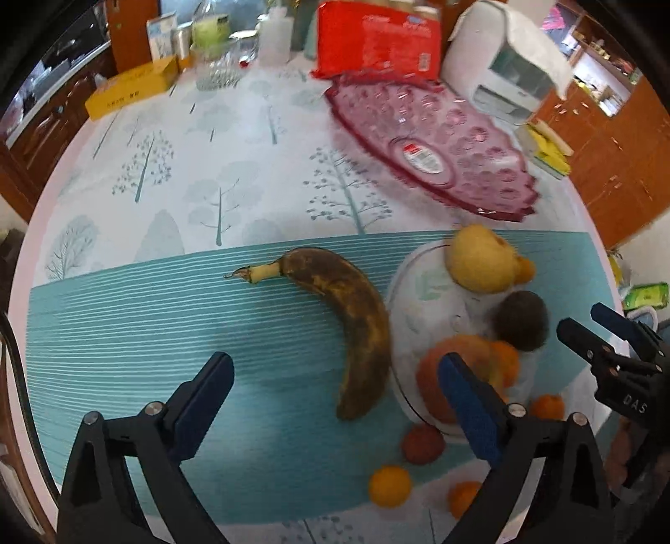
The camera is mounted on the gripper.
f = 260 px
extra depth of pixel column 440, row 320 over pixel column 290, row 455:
60 mm
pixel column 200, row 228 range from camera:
210 mm
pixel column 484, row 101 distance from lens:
406 mm
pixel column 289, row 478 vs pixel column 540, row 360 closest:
Pixel column 289, row 478
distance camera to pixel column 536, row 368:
220 mm
